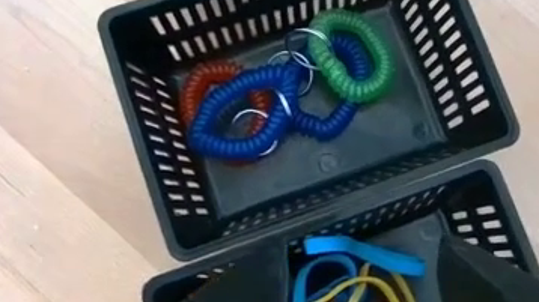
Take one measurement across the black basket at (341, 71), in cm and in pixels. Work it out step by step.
Physical span ≈ 15.5 cm
Opposite edges: (134, 140), (477, 26)
Apparent span = sqrt((477 - 134)^2 + (140 - 26)^2) = 361 px
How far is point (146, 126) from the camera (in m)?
0.209
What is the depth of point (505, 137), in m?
0.208
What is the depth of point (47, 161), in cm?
25.4
